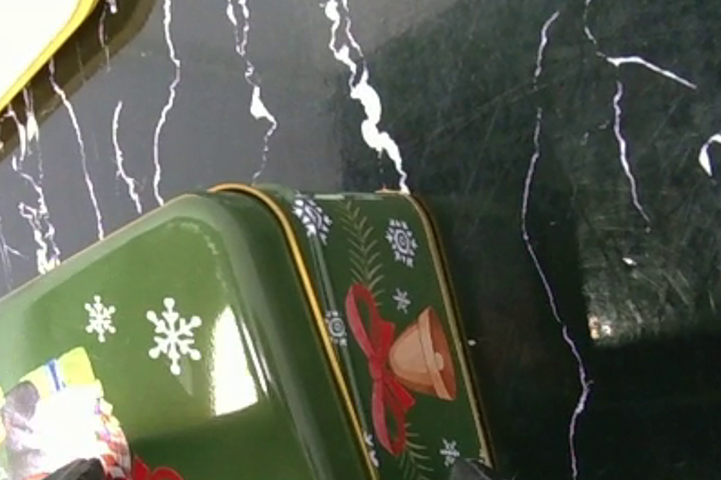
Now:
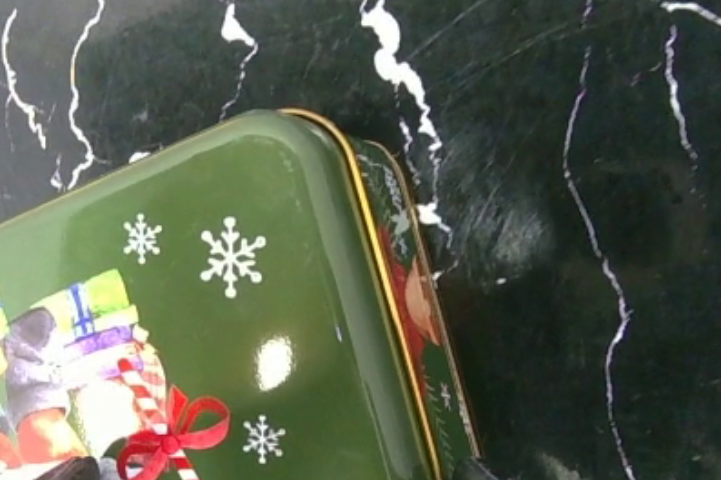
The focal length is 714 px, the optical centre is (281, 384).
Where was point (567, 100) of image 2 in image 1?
[523, 162]
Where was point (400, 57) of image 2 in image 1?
[381, 126]
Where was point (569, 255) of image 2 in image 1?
[531, 318]
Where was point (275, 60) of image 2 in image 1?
[289, 134]
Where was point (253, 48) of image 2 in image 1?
[273, 124]
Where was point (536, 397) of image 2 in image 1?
[506, 462]
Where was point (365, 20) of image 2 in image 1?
[354, 93]
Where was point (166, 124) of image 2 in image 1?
hidden
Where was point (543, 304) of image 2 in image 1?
[509, 368]
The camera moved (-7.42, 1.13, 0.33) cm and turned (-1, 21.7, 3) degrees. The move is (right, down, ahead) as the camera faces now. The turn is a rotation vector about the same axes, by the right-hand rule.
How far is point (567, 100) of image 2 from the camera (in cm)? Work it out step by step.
Match in image 1: (523, 162)
Lens distortion: small
With the camera's turn undone = (523, 162) rotated by (1, -21.7, -3) degrees = (233, 155)
Disparity in x = 233 − 567 = -334 px
Pixels from centre = 233 − 281 = -48 px
Depth = (focal length × move right − pixels from centre × move ahead) ÷ disparity = (714 × (-7.42) − (-48) × 0.33) ÷ (-334) = (-5297.88 − (-15.84)) ÷ (-334) = -5282.04 ÷ (-334) = 15.8 cm
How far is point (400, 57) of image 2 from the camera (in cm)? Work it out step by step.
Match in image 1: (381, 126)
Lens distortion: small
With the camera's turn undone = (381, 126) rotated by (1, -21.7, -3) degrees = (92, 108)
Disparity in x = 92 − 400 = -308 px
Pixels from centre = 92 − 281 = -189 px
Depth = (focal length × move right − pixels from centre × move ahead) ÷ disparity = (714 × (-7.42) − (-189) × 0.33) ÷ (-308) = (-5297.88 − (-62.37)) ÷ (-308) = -5235.51 ÷ (-308) = 17.0 cm
